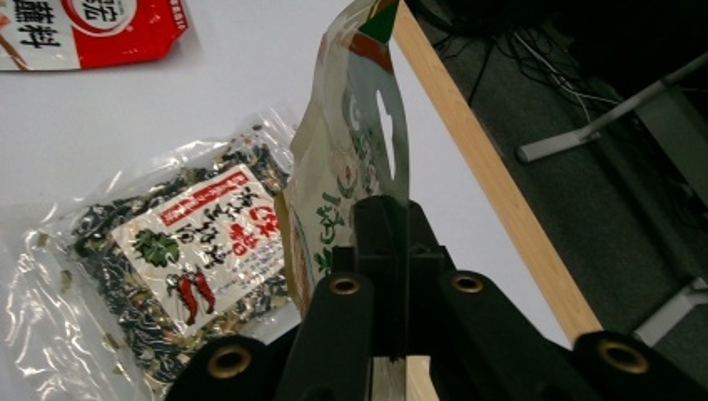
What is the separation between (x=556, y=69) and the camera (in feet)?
5.83

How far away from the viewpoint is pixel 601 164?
1599mm

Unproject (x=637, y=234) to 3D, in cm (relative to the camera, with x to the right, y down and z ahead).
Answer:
(118.2, 14.2, 150.1)

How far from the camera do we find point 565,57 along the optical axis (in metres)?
1.84

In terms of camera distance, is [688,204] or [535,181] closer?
[535,181]

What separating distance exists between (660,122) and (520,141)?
0.48 metres

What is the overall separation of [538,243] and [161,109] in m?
0.45

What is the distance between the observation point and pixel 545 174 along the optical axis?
1.46 meters

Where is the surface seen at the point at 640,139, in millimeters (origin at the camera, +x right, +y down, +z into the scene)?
(1384, -295, 1738)

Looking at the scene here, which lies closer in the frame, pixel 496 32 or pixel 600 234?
pixel 600 234

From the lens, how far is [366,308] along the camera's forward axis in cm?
6.4

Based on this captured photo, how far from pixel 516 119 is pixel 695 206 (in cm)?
95.8

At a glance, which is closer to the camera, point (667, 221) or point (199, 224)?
point (199, 224)

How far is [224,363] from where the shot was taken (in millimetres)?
55

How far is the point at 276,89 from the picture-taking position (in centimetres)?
39.1

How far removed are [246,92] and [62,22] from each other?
173mm

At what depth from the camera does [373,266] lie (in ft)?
0.26

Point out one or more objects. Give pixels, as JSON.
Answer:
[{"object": "beige sauce packet", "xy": [348, 179]}]
